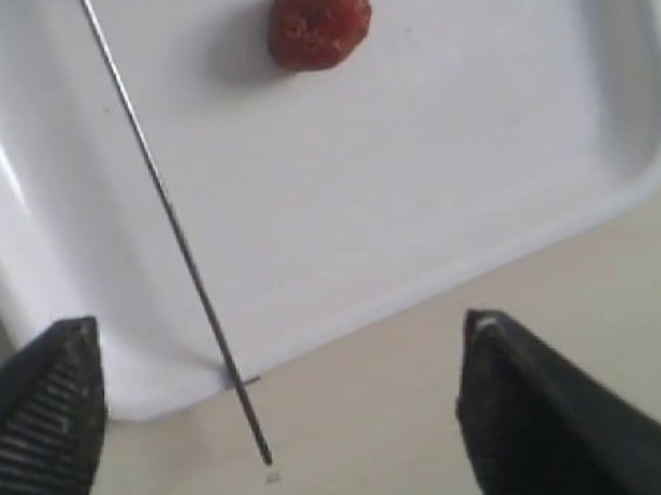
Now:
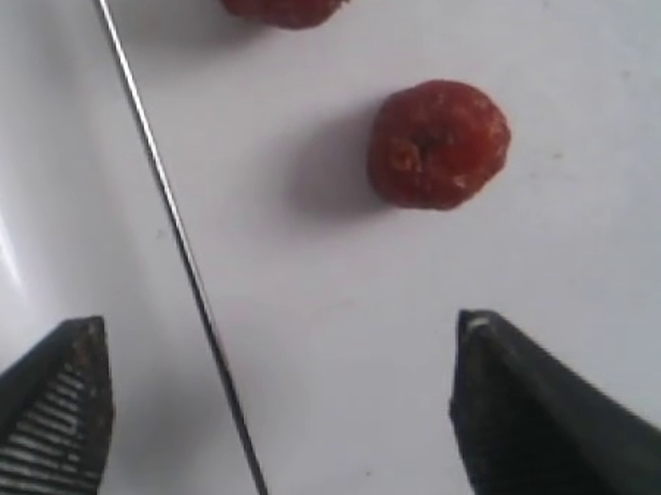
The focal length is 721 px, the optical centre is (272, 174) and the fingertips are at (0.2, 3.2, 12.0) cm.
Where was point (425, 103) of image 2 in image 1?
out of view
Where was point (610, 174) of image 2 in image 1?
[446, 40]
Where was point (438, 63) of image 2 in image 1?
out of view
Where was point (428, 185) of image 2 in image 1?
[314, 47]
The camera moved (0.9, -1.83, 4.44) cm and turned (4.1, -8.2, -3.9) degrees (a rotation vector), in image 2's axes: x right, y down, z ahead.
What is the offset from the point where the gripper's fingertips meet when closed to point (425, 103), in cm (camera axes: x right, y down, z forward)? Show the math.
Same point in image 1: out of view, so can't triangulate
Estimated depth: about 13.1 cm
Right of the camera = (x - centre x) * depth / focal length = (425 - 272) * 13.1 / 721 = 2.8 cm
Down from the camera = (y - centre y) * depth / focal length = (103 - 174) * 13.1 / 721 = -1.3 cm
Offset = (right, down, depth) - fingertips = (2.8, -1.3, 13.1) - (0.2, 3.2, 12.0) = (2.6, -4.5, 1.1) cm
If I closed now, would that point be between the fingertips? no
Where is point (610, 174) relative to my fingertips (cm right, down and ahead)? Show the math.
Same point in image 1: (446, 40)
Lens distortion: small
Corrected for the turn = (446, 40) rotated by (-4.1, 8.2, 3.9) degrees = (565, 104)
Disparity in y = 104 - 174 = -70 px
Pixels from centre = 104 - 174 = -70 px
Depth = (focal length * move down - pixels from centre * move ahead) / disparity = (721 * (-1.83) - (-70) * 4.44) / (-70) = (-1319.43 - (-310.8)) / (-70) = -1008.63 / (-70) = 14.4 cm
Right of the camera = (x - centre x) * depth / focal length = (610 - 272) * 14.4 / 721 = 6.8 cm
Down from the camera = (y - centre y) * depth / focal length = (174 - 174) * 14.4 / 721 = 0.0 cm
Offset = (right, down, depth) - fingertips = (6.8, 0.0, 14.4) - (0.2, 3.2, 12.0) = (6.6, -3.2, 2.4) cm
If I closed now, would that point be between the fingertips? no
